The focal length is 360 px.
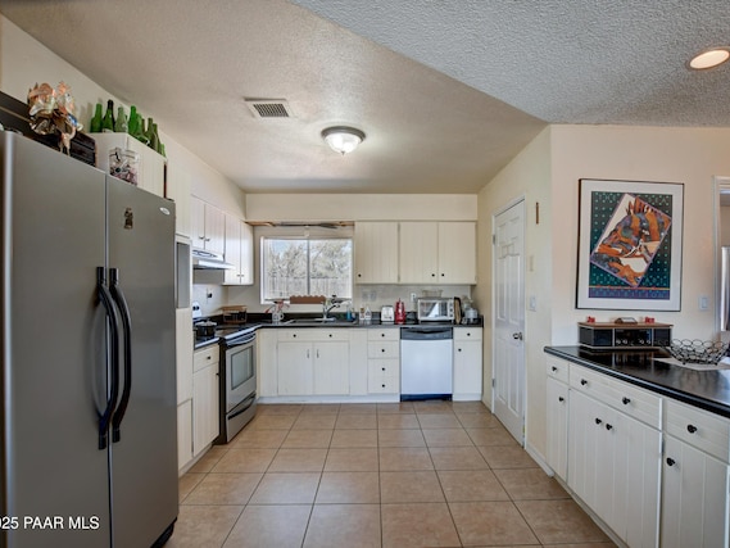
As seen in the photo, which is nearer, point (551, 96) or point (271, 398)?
point (551, 96)

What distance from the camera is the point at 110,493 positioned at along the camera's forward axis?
1.45 meters

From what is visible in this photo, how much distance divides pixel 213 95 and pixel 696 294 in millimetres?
3357

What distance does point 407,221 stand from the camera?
4412 mm

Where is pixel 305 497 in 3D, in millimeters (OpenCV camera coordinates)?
(-367, 1409, 2285)

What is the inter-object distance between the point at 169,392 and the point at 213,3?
5.75ft

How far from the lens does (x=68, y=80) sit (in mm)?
1886

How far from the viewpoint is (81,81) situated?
6.44 feet

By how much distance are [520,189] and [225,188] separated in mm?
2891

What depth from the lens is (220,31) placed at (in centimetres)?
160

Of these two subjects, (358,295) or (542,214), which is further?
(358,295)

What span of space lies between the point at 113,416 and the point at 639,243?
10.0ft

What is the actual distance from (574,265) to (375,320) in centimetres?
267

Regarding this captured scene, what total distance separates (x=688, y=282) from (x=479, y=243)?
2145 mm

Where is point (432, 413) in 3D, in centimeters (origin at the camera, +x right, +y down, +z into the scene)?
(71, 145, 368)

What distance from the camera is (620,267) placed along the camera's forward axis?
2338mm

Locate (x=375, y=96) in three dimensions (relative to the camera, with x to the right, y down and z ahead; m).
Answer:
(0.07, -1.04, 2.11)

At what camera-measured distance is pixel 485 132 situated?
2.57 m

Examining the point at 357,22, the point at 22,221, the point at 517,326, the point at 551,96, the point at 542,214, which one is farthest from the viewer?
the point at 517,326

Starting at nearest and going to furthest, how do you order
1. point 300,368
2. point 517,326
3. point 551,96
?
point 551,96 < point 517,326 < point 300,368

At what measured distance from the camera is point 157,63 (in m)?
1.85

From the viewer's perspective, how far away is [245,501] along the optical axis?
7.46 ft
